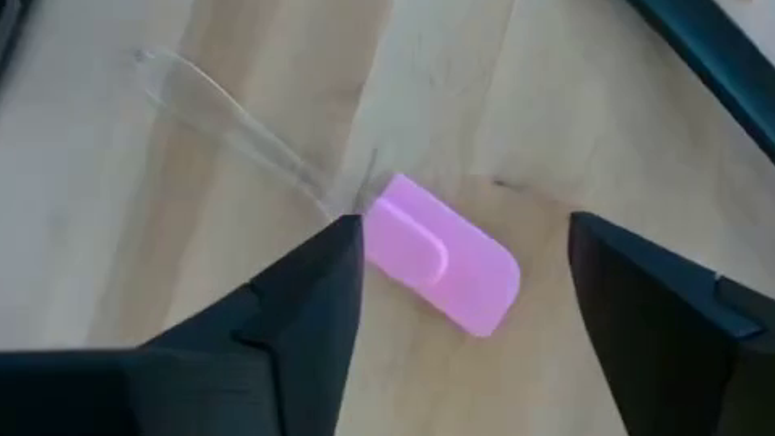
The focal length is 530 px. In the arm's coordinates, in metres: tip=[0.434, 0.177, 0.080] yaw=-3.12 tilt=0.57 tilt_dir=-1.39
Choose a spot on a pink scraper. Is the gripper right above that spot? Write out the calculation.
Pink scraper: pixel (444, 257)
Going straight down, the gripper lands at: (481, 249)
Gap right in the image ~ -0.013 m
Gap up in the image ~ -0.003 m
Image right, in the arm's axes = (cos(yaw), sin(yaw)) = (cos(-3.12), sin(-3.12)) = (-1.000, -0.022)
Image up, in the arm's axes = (-sin(yaw), cos(yaw)) = (0.022, -1.000)
Move = gap right * image right + gap up * image up = -0.013 * (-1.000, -0.022) + (-0.003) * (0.022, -1.000) = (0.013, 0.003) m
Goal = tip + move = (0.434, 0.177) + (0.013, 0.003) = (0.447, 0.180) m
Length of the move = sqrt(0.013**2 + 0.003**2) = 0.013 m
Lined up (within 0.02 m)? 0.013 < 0.02, so yes
